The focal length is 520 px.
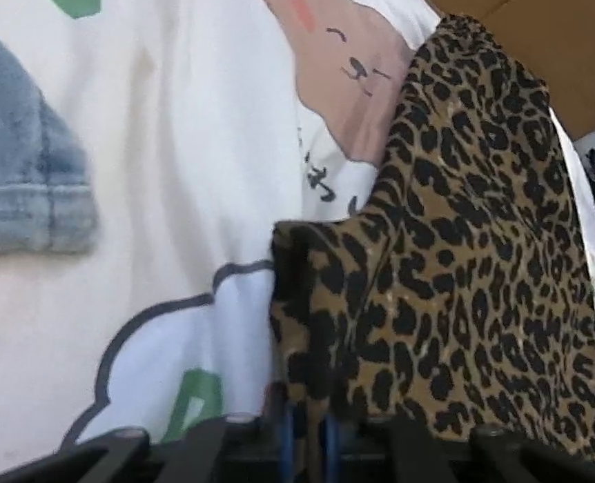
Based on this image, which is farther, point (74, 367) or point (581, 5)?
point (581, 5)

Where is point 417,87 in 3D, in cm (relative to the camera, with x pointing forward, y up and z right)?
(32.2, 10.1, 7.8)

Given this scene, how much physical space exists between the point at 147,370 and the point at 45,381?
0.03 metres

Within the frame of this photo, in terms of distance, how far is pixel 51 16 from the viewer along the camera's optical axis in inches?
6.96

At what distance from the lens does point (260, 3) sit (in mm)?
279

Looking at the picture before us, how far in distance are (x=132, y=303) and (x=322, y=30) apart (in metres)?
0.23

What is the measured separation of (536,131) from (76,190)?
0.38 m

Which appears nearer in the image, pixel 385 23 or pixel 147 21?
pixel 147 21

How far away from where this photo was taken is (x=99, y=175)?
6.42 inches

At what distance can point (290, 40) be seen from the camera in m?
0.28

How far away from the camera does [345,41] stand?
327mm

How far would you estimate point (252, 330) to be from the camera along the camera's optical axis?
169mm

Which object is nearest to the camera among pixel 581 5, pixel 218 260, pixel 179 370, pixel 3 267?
pixel 3 267

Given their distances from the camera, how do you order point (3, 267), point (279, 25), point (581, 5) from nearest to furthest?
point (3, 267), point (279, 25), point (581, 5)

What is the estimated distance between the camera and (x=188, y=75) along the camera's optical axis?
21.3cm

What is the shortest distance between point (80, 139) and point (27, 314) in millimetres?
65

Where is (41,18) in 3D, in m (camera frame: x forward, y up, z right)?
(0.173, 0.090, -0.102)

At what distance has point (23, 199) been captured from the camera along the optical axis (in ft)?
0.43

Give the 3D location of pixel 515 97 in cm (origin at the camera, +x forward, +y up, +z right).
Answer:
(40.3, 12.6, 18.5)

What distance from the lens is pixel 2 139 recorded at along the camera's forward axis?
136 millimetres

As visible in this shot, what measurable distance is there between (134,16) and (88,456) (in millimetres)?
189

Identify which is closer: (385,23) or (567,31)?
(385,23)
